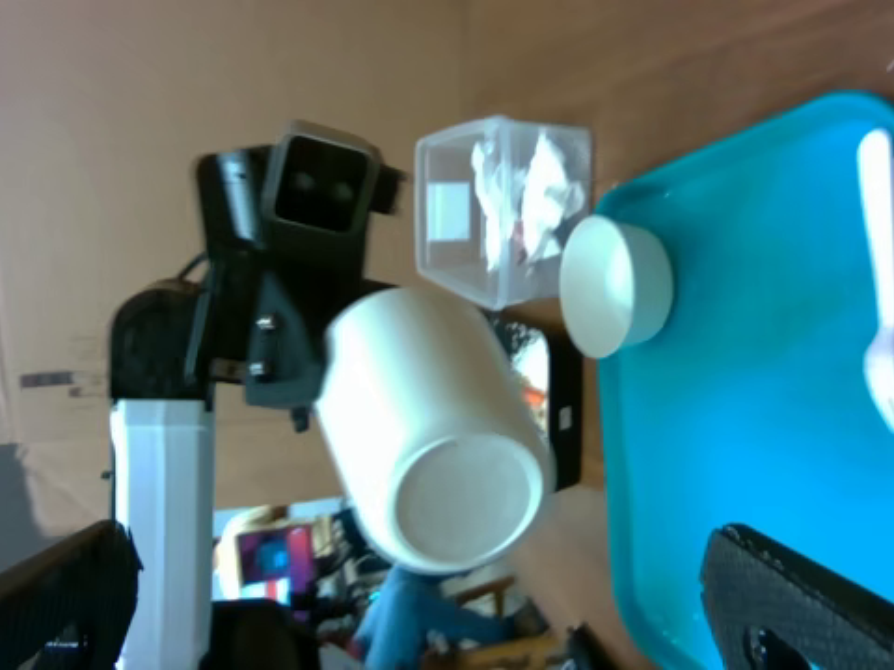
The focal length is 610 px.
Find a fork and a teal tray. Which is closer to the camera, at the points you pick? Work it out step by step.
Fork: at (881, 179), depth ≈ 30.4 cm
Teal tray: at (749, 440), depth ≈ 41.4 cm
Comparison: 30.4 < 41.4
Closer: fork
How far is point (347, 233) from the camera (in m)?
0.282
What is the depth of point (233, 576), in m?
2.231
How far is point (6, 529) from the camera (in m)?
3.008
